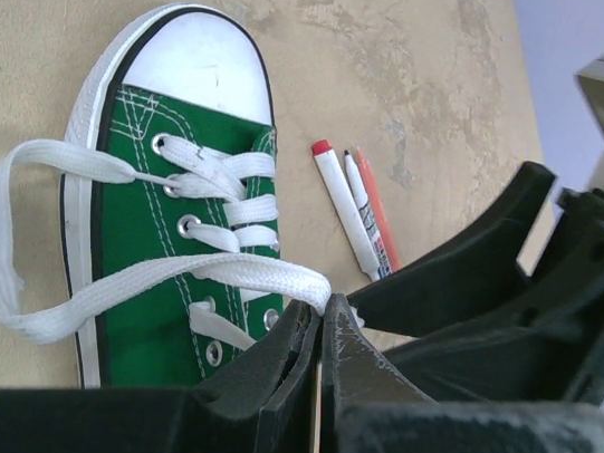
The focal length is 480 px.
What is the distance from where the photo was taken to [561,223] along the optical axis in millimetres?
199

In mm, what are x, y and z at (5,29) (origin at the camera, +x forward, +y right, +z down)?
(196, -114, -76)

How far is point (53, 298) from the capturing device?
196 mm

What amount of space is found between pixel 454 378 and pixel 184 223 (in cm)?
11.7

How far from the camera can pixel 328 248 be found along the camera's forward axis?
1.011 feet

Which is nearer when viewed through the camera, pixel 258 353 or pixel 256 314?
pixel 258 353

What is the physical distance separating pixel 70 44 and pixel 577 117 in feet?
1.959

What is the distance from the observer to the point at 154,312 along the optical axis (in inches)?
7.01

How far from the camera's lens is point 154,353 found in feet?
0.581

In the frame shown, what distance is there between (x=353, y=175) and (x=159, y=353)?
186mm

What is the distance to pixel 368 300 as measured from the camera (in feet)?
0.768

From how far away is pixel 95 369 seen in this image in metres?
0.173

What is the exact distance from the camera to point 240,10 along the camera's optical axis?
0.280 metres

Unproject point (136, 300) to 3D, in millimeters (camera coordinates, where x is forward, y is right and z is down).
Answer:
(176, -58, 26)

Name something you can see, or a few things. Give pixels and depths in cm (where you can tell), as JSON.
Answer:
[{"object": "white lace", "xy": [247, 272]}, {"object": "shoe", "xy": [169, 232], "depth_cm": 18.4}]

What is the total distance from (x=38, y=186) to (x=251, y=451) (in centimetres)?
18.3

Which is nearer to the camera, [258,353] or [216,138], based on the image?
[258,353]

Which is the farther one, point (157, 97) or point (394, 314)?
point (394, 314)
